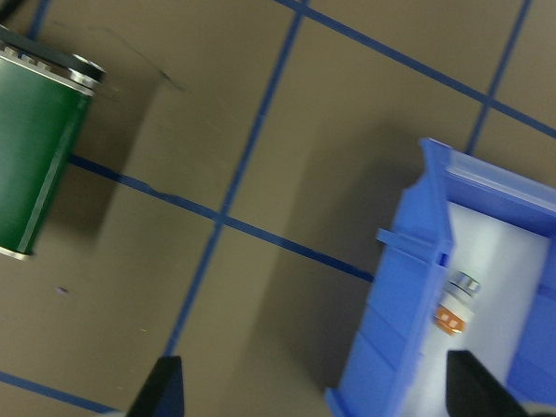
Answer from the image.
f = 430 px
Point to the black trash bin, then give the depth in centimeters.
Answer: I can't find the black trash bin in this picture.
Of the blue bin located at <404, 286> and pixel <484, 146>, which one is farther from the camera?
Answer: pixel <484, 146>
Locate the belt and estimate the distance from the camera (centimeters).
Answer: I can't spot any belt.
